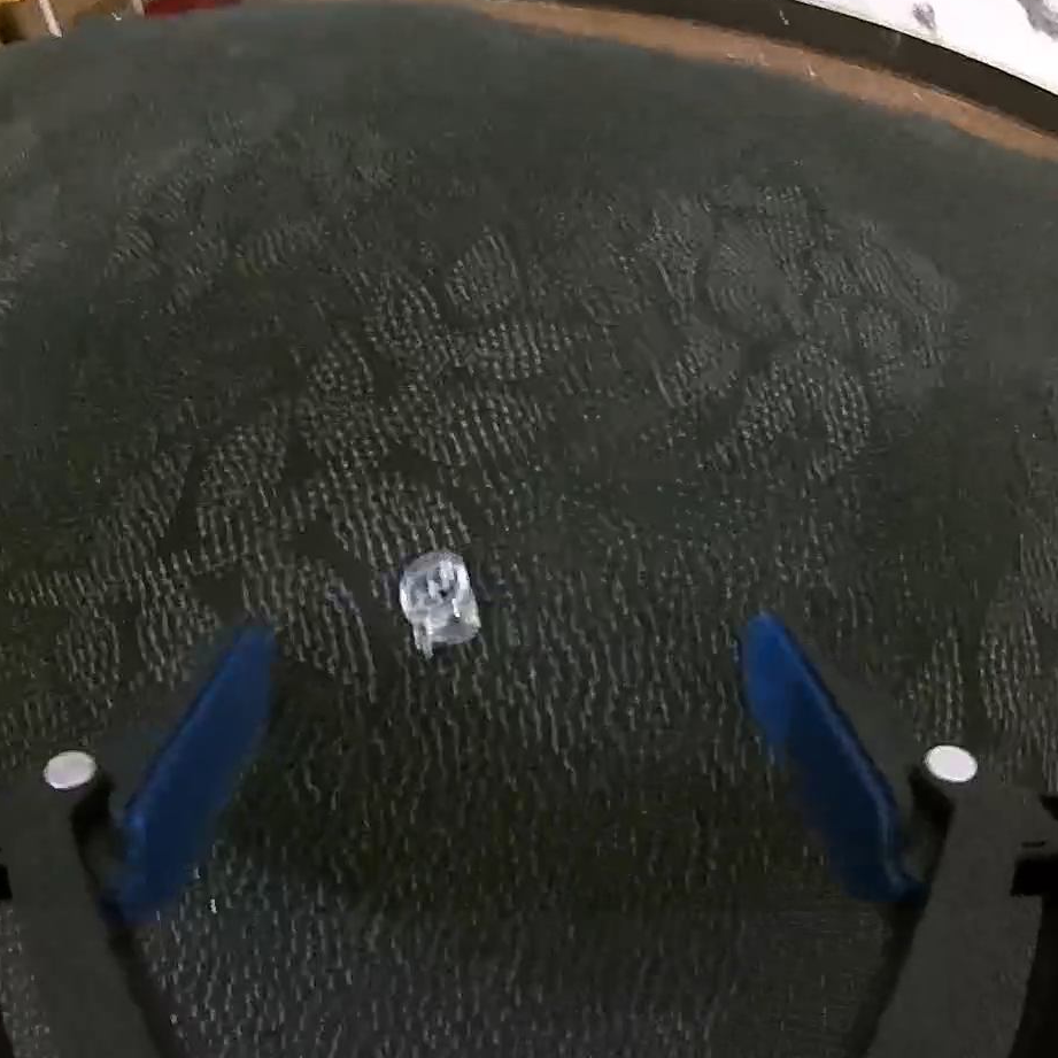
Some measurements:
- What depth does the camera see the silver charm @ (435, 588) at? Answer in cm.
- 11.8cm
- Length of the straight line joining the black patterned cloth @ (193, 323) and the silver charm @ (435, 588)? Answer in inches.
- 3.5in
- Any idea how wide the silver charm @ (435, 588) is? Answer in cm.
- 1.3cm
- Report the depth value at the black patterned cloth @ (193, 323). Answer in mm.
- 154mm
